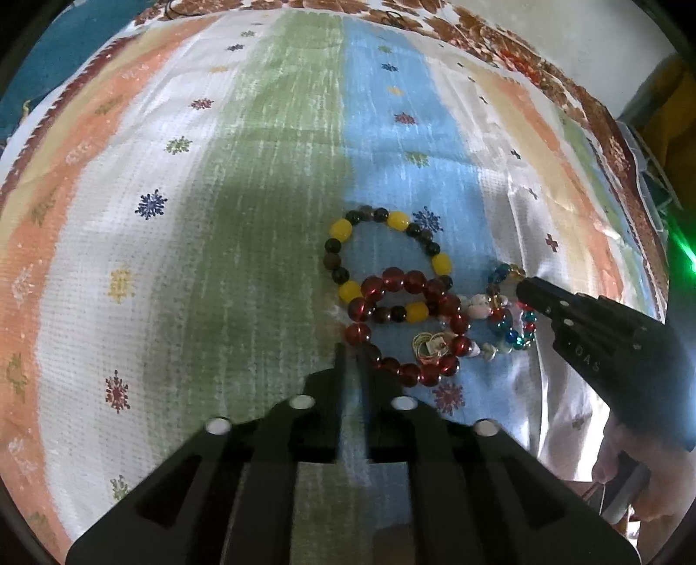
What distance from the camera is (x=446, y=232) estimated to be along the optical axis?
177 millimetres

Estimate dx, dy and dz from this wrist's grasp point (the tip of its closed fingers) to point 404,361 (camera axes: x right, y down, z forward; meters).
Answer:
(0.029, 0.007, 0.012)

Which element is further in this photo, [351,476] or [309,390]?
[351,476]

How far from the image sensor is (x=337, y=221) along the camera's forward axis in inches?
6.27

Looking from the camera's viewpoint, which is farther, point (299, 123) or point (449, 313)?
point (299, 123)

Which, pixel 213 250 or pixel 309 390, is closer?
pixel 309 390

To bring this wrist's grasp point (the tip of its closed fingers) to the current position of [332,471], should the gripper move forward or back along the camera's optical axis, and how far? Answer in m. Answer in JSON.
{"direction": "back", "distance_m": 0.020}

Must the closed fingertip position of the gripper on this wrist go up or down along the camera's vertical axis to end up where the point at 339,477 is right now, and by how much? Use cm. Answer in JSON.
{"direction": "down", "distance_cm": 6.2}

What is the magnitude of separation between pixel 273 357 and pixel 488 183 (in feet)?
0.721

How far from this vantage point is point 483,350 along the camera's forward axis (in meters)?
0.154

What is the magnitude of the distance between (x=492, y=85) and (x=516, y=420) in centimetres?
50.0

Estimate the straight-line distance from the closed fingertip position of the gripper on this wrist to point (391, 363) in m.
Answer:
0.022

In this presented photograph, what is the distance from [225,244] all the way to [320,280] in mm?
58

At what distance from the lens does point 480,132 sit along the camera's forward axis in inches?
9.24

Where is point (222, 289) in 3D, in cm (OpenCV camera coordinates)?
(-6.8, 0.1, 12.7)

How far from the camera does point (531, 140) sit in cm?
27.7

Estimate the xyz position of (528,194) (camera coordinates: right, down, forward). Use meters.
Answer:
(0.178, -0.094, 0.218)

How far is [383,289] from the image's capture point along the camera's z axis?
5.67 inches

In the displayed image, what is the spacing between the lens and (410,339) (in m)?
0.148

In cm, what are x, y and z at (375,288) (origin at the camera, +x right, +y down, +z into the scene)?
(1.2, 0.1, 14.1)

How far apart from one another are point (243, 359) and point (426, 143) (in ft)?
0.712

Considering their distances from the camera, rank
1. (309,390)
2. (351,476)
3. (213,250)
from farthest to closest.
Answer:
(213,250)
(351,476)
(309,390)

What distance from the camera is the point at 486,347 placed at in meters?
0.155

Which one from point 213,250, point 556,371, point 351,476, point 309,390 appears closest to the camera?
point 309,390

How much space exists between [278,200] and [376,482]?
0.569 ft

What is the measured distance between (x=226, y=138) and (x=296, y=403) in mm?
186

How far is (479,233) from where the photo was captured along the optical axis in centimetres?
18.4
